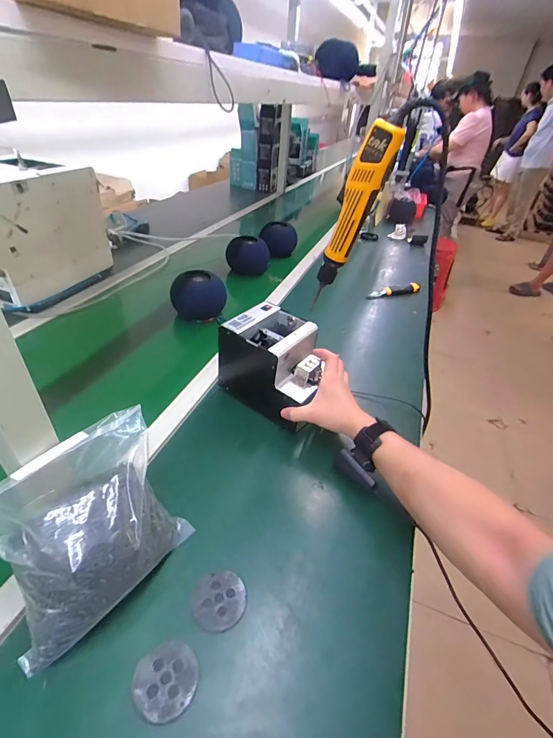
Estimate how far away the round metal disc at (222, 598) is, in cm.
41.3
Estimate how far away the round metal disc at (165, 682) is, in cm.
35.1
